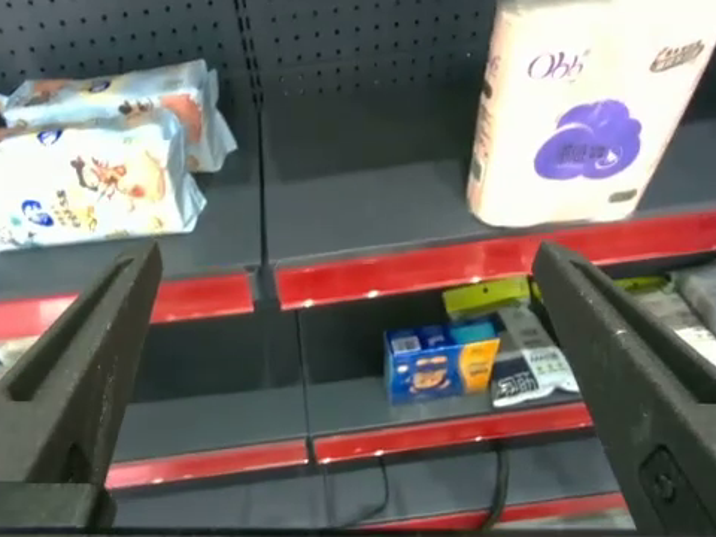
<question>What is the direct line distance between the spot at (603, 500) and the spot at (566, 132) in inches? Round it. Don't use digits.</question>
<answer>forty inches</answer>
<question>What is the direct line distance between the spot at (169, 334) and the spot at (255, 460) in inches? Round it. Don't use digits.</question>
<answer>twelve inches</answer>
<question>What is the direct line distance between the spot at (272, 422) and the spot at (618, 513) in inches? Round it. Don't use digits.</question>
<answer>thirty-six inches</answer>
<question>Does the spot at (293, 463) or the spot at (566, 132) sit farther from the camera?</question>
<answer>the spot at (293, 463)</answer>
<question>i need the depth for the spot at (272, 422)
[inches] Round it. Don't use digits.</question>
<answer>thirty-one inches</answer>
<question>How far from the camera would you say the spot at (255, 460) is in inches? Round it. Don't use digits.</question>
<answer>thirty inches</answer>
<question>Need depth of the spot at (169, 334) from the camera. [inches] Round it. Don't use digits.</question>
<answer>thirty-six inches</answer>
